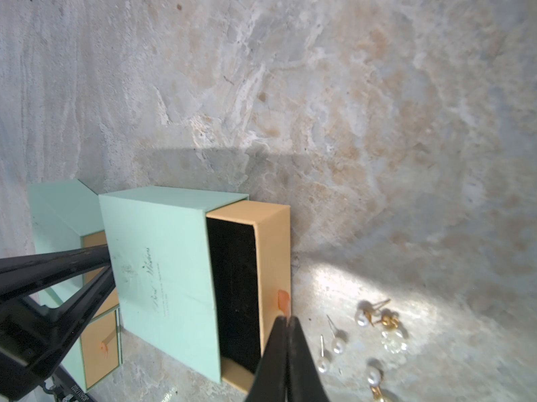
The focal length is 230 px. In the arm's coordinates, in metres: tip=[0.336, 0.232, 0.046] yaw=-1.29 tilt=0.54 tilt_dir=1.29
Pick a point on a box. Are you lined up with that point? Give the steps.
Box: at (199, 246)
Going straight down, the gripper lands at: (318, 289)
Gap right in the image ≈ -0.047 m
Gap up in the image ≈ 0.027 m
Image right, in the arm's axes = (cos(yaw), sin(yaw)) = (cos(-1.29), sin(-1.29)) = (0.277, -0.961)
Image up, in the arm's axes = (-sin(yaw), cos(yaw)) = (0.961, 0.277)
Move = gap right × image right + gap up × image up = -0.047 × (0.277, -0.961) + 0.027 × (0.961, 0.277) = (0.013, 0.053) m
New position = tip + move = (0.336, 0.232) + (0.013, 0.053) = (0.349, 0.285) m
Distance to move = √(0.013² + 0.053²) = 0.055 m
Lined up (within 0.02 m)? 0.055 ≥ 0.02, so no
